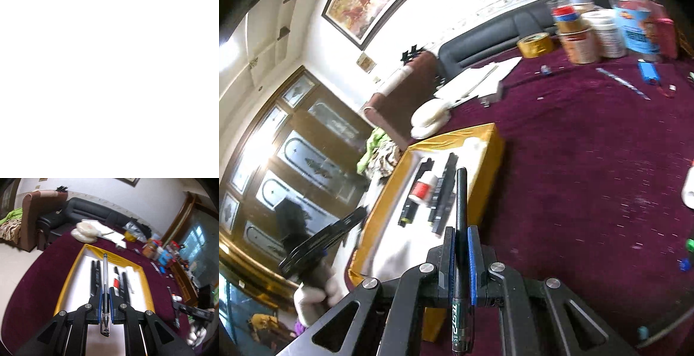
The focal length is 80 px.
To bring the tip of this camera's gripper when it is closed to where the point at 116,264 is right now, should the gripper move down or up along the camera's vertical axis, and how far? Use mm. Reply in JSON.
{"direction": "up", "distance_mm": 47}

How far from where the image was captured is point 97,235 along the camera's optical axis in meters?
0.35

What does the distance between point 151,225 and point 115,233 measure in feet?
4.89

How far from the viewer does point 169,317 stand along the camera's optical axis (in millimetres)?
241

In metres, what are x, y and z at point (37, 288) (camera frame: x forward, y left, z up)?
(0.133, 0.146, -0.043)

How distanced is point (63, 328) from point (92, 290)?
0.444 ft

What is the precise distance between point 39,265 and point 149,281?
1.370 ft

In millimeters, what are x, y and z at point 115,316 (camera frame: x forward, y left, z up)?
(69, -10, -45)

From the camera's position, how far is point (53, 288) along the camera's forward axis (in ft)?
0.51

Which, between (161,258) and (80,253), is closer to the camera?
(80,253)

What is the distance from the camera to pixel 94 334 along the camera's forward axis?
12.8 cm

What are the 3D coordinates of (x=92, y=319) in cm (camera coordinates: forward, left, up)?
(6.5, 1.1, -4.5)

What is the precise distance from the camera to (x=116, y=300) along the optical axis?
0.09 metres

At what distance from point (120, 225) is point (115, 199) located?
1.915ft

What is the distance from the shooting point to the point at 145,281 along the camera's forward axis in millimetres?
261

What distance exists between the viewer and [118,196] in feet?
3.80

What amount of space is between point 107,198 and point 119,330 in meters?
1.79

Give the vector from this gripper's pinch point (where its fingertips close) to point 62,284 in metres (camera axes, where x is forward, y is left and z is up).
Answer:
(0.040, 0.098, -0.002)

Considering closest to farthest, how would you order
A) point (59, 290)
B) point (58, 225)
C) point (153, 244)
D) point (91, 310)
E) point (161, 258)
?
1. point (91, 310)
2. point (59, 290)
3. point (153, 244)
4. point (161, 258)
5. point (58, 225)

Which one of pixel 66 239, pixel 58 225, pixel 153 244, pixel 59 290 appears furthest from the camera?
pixel 58 225

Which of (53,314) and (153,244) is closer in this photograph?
(53,314)

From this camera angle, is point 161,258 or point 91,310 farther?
point 161,258

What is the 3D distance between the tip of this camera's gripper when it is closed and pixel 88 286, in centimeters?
8.2

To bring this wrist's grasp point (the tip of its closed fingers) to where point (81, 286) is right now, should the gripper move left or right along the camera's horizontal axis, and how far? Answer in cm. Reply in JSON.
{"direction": "left", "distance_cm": 5.8}

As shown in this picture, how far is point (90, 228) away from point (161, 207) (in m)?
1.85

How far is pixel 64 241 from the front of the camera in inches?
10.77

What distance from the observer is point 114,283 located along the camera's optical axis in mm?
202
